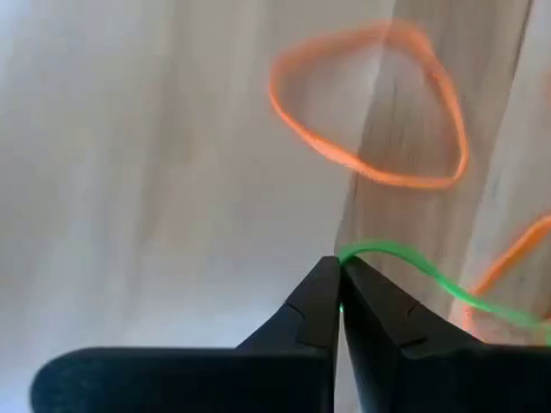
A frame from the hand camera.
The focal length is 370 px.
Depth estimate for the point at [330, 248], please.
The depth is 5.0 inches.
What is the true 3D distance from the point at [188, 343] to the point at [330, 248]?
I get 2.4 inches.
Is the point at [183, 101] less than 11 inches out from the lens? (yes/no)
Yes.
